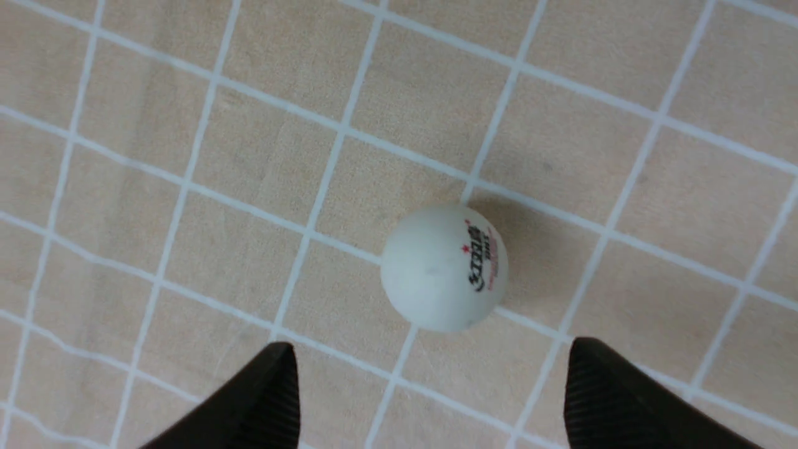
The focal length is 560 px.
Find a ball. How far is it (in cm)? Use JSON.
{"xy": [444, 253], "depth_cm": 16.0}
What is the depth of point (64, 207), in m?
0.214
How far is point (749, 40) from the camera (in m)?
0.174
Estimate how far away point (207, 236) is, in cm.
20.9
